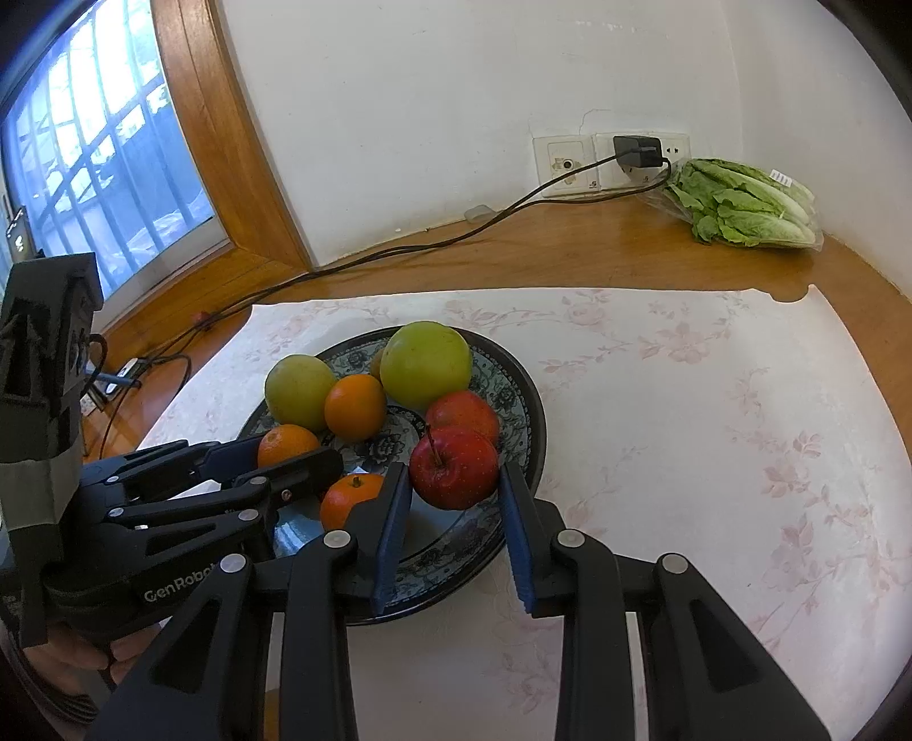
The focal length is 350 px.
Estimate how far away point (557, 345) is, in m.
0.206
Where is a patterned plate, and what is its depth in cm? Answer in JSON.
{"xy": [448, 546], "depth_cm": 12.5}
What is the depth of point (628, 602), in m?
0.063
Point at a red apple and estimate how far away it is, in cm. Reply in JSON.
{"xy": [454, 469], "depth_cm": 10.8}
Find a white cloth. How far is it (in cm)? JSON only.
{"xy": [727, 431], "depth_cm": 13.2}
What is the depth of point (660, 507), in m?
0.120
